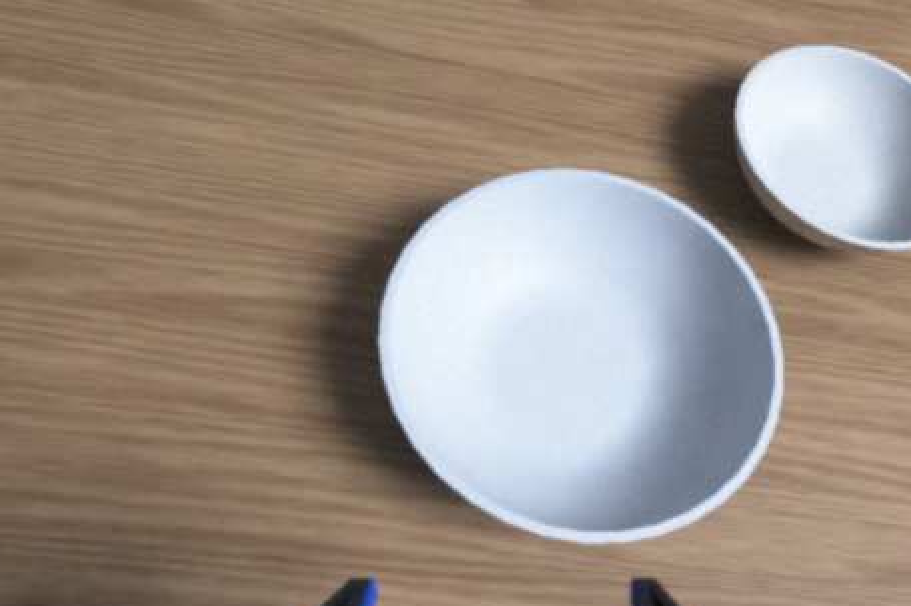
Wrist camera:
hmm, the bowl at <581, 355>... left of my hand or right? right
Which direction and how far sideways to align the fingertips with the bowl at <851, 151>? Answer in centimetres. 14.9 right
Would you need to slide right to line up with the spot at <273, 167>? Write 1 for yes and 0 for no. 0
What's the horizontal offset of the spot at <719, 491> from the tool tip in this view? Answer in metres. 0.060 right
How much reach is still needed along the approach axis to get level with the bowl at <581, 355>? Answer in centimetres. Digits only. 13.2
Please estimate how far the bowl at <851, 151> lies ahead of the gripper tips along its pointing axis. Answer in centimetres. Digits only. 24.1
